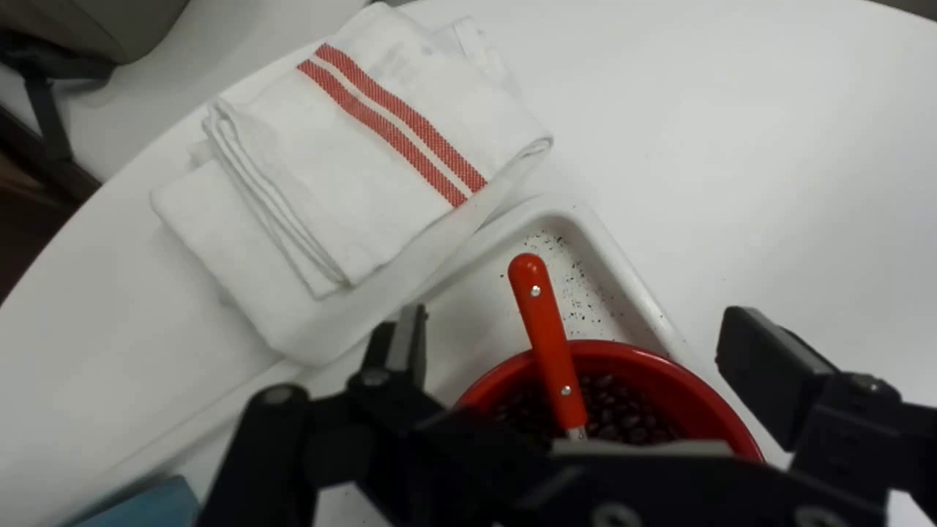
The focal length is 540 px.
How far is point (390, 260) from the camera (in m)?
0.265
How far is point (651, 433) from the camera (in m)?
0.275
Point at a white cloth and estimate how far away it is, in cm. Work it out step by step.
Pixel: (382, 147)
Opposite edges: (218, 280), (489, 48)
Apparent span = √((489 − 218)² + (280 − 48)²) = 357 px
True span ≈ 20.4 cm
Depth = focal length × true span / apparent span = 540 × 20.4 / 357 = 30.9 cm
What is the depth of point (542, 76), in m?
0.351
